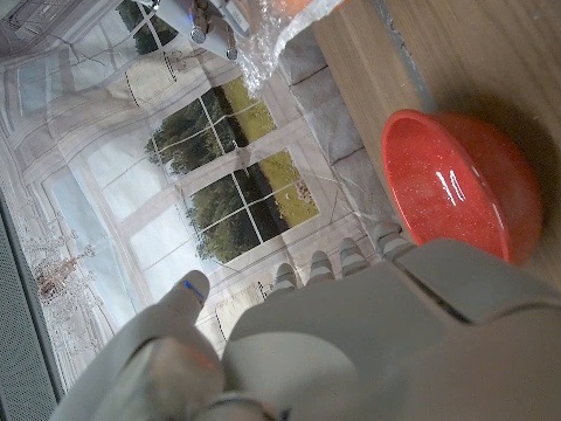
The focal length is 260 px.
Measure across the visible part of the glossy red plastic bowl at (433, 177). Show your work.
Physical size ≈ 13.0 cm
Opposite edges: (385, 168), (541, 199)
Apparent size = sqrt((541 - 385)^2 + (199 - 168)^2) = 159 px
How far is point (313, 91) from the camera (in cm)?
54.1
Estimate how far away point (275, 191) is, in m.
0.51
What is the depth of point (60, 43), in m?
0.70
